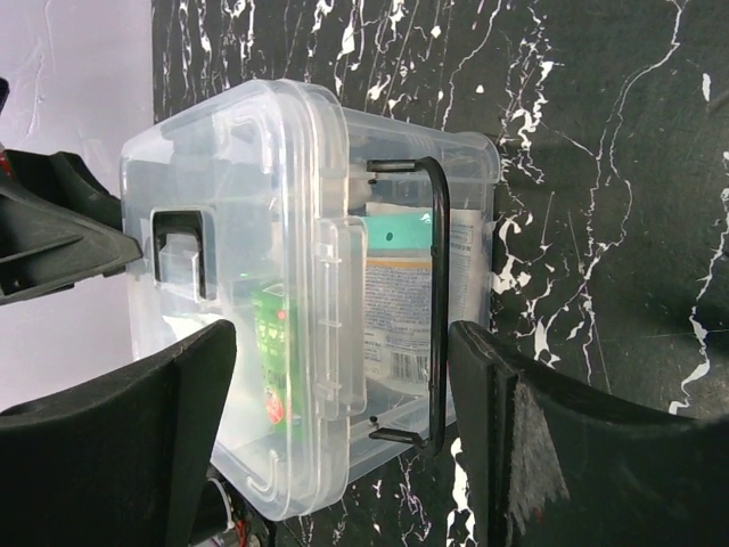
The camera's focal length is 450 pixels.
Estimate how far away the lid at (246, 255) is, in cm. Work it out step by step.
Actual size ≈ 16.4 cm
Edges: (236, 88), (262, 512)
Size in pixels = √((262 - 236)² + (512 - 88)²) = 425 px
Depth = focal length · actual size / size in pixels = 450 · 16.4 / 425 = 17.4 cm
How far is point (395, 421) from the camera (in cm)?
19.4
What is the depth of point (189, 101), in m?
0.52
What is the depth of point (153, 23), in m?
0.58
